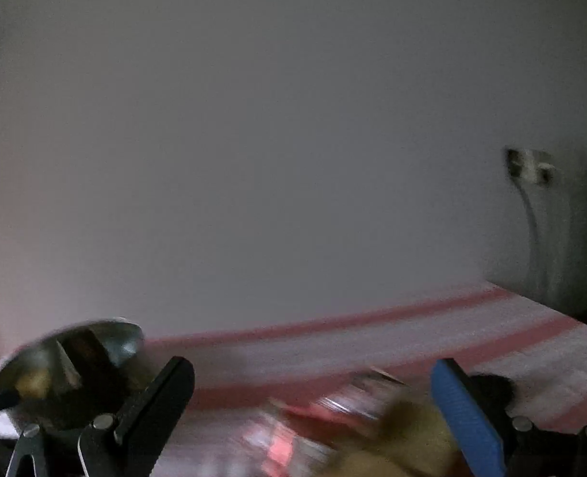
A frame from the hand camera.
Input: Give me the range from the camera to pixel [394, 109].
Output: Approximately 54 centimeters.
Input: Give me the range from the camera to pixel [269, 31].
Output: Approximately 49 centimeters.
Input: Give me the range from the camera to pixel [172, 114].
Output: Approximately 50 centimeters.
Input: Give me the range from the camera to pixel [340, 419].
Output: Approximately 19 centimeters.
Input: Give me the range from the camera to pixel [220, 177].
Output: Approximately 52 centimeters.
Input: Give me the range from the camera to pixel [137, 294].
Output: Approximately 52 centimeters.
